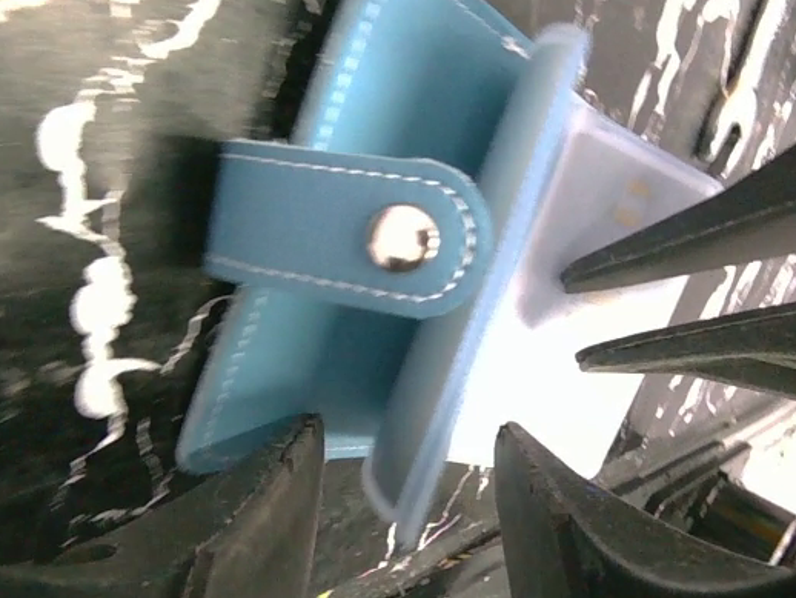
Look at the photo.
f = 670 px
Q1. Is the card holder seen at (411,168) out of reach for the gripper fingertips if they can only go 13 cm in a straight line?
A1. Nope.

Q2. depth check: moving the card holder seen at (411,168) to the wrench seen at (732,117), does it go closer to the camera or farther from it?
A2. Farther.

Q3. To reach the card holder seen at (411,168), does the wrench seen at (732,117) need to go left or right, judging by the image?
A3. Left.

